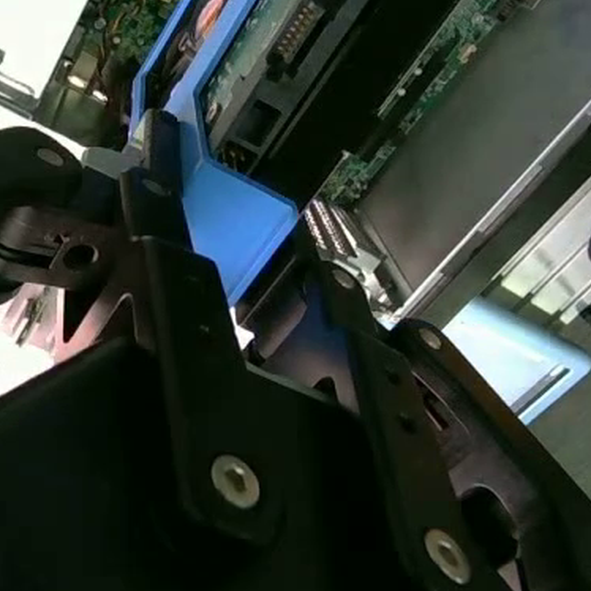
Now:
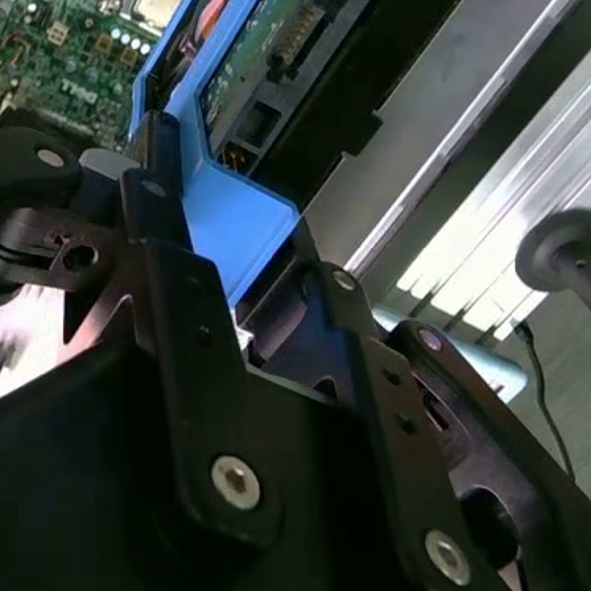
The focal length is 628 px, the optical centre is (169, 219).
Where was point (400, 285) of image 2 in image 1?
hidden
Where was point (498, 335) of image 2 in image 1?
[564, 319]
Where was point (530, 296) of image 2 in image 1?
out of view
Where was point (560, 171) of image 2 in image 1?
out of view
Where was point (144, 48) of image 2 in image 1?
hidden
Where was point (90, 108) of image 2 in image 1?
hidden
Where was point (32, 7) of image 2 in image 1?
out of view
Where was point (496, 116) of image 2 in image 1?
out of view
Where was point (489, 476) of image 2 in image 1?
on the gripper
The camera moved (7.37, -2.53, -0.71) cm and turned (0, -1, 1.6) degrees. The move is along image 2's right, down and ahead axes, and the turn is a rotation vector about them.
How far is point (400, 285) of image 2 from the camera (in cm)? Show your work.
Same point in image 1: hidden, so can't triangulate
Depth by eye ≈ 55.0 cm
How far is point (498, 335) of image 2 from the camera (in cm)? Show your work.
Same point in image 1: (564, 319)
Lens distortion: small
With the camera's turn undone = (564, 319) rotated by (0, 1, -1.6) degrees = (582, 309)
Disparity in x = 582 - 498 = 84 px
Pixels from centre = 582 - 169 = 413 px
Depth = (focal length × move right - pixels from centre × move ahead) / disparity = (628 × 7.37 - 413 × (-0.71)) / 84 = (4628.36 - (-293.23)) / 84 = 4921.59 / 84 = 58.6 cm
